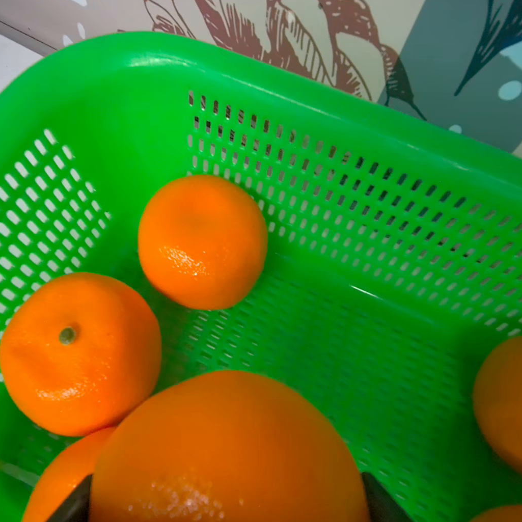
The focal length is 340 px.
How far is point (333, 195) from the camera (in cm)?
19.4
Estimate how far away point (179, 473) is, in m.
0.07
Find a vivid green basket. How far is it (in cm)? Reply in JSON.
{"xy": [271, 94], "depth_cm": 16.9}
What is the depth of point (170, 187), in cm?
19.1
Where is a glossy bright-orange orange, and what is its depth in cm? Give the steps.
Pixel: (226, 443)
Edges: (92, 487), (364, 487)
Size in pixels = 364 - 92 = 272 px
Physical size ≈ 6.3 cm
Depth = focal length · physical size / size in pixels = 340 · 6.3 / 272 = 7.9 cm
